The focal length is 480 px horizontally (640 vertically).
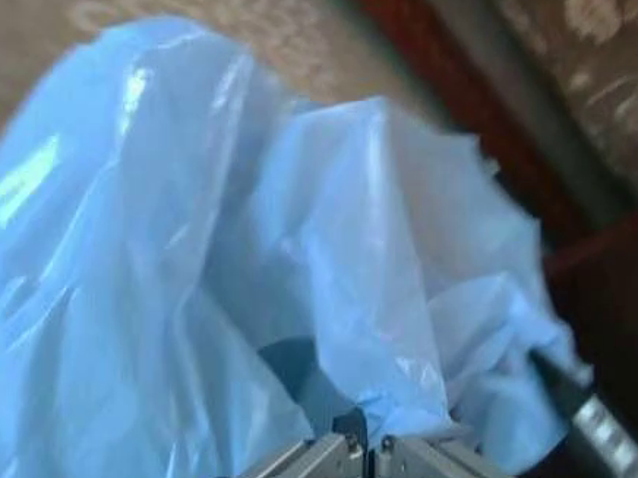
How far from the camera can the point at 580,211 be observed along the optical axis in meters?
1.064

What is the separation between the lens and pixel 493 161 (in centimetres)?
99.6

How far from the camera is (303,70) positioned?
809 millimetres

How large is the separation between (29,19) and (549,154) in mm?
914

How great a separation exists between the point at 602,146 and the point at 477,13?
0.964 feet

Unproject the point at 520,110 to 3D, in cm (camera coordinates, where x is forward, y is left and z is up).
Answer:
(92.9, -39.7, 19.0)

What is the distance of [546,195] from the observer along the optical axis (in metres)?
1.036

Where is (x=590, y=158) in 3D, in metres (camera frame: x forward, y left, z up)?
(0.969, -0.565, 0.126)

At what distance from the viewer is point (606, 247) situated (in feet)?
1.954

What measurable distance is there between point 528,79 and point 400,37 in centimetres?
25.0

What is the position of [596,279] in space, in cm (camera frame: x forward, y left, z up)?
(61.1, -36.8, -4.1)

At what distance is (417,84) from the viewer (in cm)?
104.5

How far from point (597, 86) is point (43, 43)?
797 mm

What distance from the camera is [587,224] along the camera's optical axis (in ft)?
3.559

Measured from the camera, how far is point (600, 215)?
1.062 meters

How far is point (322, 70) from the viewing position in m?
0.846
